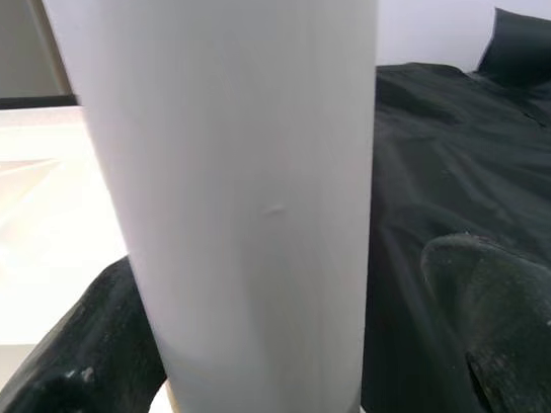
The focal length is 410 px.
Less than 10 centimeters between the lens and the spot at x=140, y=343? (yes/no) yes
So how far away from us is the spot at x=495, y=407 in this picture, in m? Maybe 0.070 meters.
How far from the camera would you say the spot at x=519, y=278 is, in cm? About 6.8 centimeters from the camera.
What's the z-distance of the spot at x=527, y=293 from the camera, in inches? 2.6 inches.
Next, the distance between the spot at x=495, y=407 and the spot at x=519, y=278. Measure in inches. About 0.9 inches, straight-line.
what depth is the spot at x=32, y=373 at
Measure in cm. Estimated at 5.7 centimeters.
